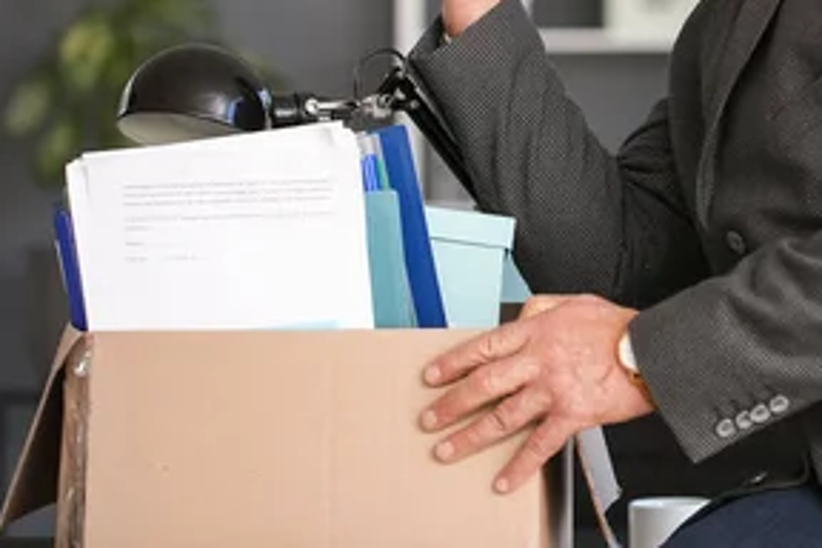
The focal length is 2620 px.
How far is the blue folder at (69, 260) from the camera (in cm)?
198.3
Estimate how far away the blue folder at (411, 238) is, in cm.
204.3
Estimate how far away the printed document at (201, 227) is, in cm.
195.7
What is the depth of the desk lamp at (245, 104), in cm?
218.8
